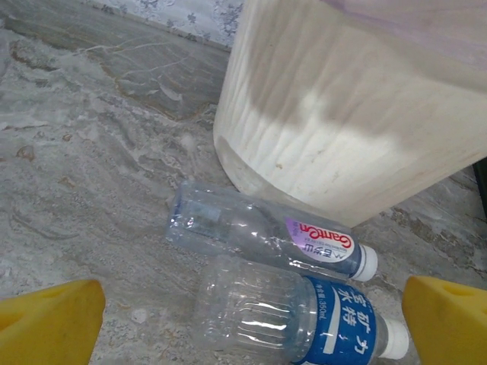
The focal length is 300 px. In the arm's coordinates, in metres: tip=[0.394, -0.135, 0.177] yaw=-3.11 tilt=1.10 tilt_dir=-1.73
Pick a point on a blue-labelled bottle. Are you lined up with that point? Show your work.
Blue-labelled bottle: pixel (297, 315)
Spot straight below the gripper: (173, 350)
Offset right in the picture ≈ 0.068 m
Offset up in the picture ≈ 0.018 m
Picture right, in the arm's axes = (cos(yaw), sin(yaw)) = (cos(-3.11), sin(-3.11)) = (-1.000, -0.032)
Picture up, in the arm's axes = (-sin(yaw), cos(yaw)) = (0.032, -1.000)
Move = offset right × picture right + offset up × picture up = 0.068 × (-1.000, -0.032) + 0.018 × (0.032, -1.000) = (-0.067, -0.020) m
New position = tip + move = (0.394, -0.135) + (-0.067, -0.020) = (0.327, -0.155) m
Length of the move = √((-0.067)² + (-0.020)²) = 0.070 m
Lined up (within 0.02 m)? 0.070 ≥ 0.02, so no
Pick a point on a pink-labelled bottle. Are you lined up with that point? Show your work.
Pink-labelled bottle: pixel (259, 232)
Spot straight below the gripper: (173, 350)
Offset right in the picture ≈ 0.046 m
Offset up in the picture ≈ 0.078 m
Picture right, in the arm's axes = (cos(yaw), sin(yaw)) = (cos(-3.11), sin(-3.11)) = (-1.000, -0.032)
Picture up, in the arm's axes = (-sin(yaw), cos(yaw)) = (0.032, -1.000)
Move = offset right × picture right + offset up × picture up = 0.046 × (-1.000, -0.032) + 0.078 × (0.032, -1.000) = (-0.044, -0.079) m
New position = tip + move = (0.394, -0.135) + (-0.044, -0.079) = (0.350, -0.214) m
Length of the move = √((-0.044)² + (-0.079)²) = 0.090 m
Lined up (within 0.02 m)? 0.090 ≥ 0.02, so no
